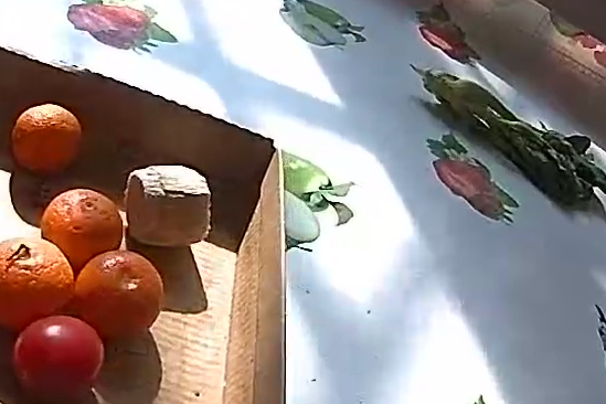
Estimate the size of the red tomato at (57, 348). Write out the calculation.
Actual span ≈ 2.7 cm
Edge pixels: (57, 316), (57, 399)
Apparent span = 399 - 316 = 83 px
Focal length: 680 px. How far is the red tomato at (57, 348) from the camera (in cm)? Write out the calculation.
Distance = focal length * actual span / apparent span = 680 * 2.7 / 83 = 22.1 cm
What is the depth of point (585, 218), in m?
0.522
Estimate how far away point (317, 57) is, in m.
0.492
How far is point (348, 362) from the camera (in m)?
0.303
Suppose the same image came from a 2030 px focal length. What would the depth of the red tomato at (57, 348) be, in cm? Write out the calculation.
Distance = focal length * actual span / apparent span = 2030 * 2.7 / 83 = 66.0 cm
